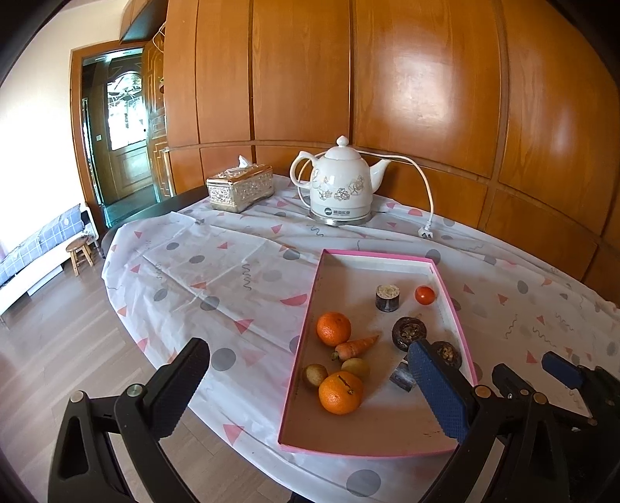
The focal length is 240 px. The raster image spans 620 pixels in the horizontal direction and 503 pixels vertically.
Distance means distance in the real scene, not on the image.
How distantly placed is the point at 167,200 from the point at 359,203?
27.17 inches

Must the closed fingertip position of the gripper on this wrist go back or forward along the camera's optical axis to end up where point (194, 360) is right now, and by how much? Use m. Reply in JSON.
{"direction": "back", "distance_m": 0.042}

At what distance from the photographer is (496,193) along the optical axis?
41.3 centimetres

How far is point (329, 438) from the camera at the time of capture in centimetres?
17.6

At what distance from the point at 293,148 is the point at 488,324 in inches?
27.56

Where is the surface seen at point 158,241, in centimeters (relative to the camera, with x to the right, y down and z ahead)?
(-36.2, -6.8, 49.3)

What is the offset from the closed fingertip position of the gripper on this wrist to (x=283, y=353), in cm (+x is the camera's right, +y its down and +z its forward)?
(-2.8, 6.1, 12.8)

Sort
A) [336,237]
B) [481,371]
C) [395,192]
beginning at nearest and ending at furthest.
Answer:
1. [481,371]
2. [336,237]
3. [395,192]

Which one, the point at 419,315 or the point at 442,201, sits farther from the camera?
the point at 442,201

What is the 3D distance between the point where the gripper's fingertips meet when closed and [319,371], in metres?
0.101

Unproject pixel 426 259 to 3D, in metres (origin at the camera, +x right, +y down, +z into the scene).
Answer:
(0.195, -0.017, 0.359)

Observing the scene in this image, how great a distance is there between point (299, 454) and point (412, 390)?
131 mm

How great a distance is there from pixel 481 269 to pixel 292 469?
1.478 feet

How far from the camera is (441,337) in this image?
0.263 m

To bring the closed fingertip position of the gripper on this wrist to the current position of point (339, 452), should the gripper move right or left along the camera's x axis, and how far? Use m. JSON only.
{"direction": "right", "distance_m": 0.028}

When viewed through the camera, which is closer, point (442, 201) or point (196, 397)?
point (196, 397)

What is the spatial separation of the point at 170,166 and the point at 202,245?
3.601ft

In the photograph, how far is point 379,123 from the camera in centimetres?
50.3

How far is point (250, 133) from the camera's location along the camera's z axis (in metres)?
0.740

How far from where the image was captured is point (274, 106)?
0.631m

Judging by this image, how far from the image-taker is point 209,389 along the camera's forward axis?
23.0 centimetres

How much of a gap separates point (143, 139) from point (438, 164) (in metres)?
4.552

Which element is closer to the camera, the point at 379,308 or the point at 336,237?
the point at 379,308

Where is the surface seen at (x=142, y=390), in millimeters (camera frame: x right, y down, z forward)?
(-58, 43, 61)

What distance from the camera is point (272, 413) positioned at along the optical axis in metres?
0.202

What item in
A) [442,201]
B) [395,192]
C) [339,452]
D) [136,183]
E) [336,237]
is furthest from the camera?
[136,183]

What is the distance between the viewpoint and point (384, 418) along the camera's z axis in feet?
0.616
